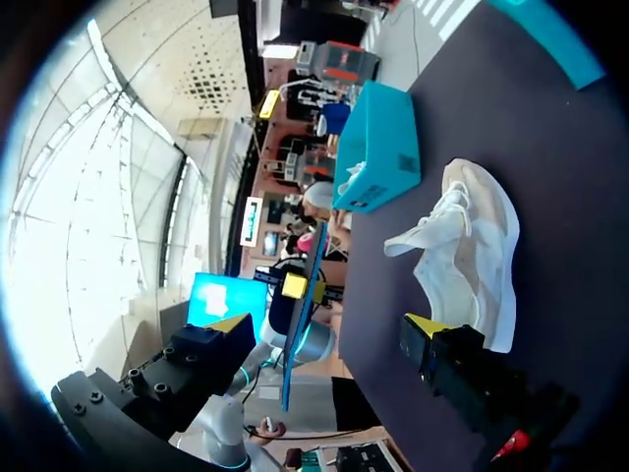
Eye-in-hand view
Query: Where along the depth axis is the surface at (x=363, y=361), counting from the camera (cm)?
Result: Estimated at 62.3 centimetres.
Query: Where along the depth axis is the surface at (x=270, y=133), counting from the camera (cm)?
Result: Estimated at 656.8 centimetres.
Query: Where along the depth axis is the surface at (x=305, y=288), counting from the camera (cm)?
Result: Estimated at 20.9 centimetres.
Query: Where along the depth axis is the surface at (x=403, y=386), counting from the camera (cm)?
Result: Estimated at 36.9 centimetres.
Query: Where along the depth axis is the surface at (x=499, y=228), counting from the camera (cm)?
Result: Estimated at 18.5 centimetres.
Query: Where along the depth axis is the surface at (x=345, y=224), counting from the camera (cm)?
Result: Estimated at 218.7 centimetres.
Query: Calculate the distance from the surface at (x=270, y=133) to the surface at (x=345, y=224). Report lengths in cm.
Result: Approximately 619.2 centimetres.
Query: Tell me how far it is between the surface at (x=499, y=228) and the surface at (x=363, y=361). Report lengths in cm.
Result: About 61.8 centimetres apart.
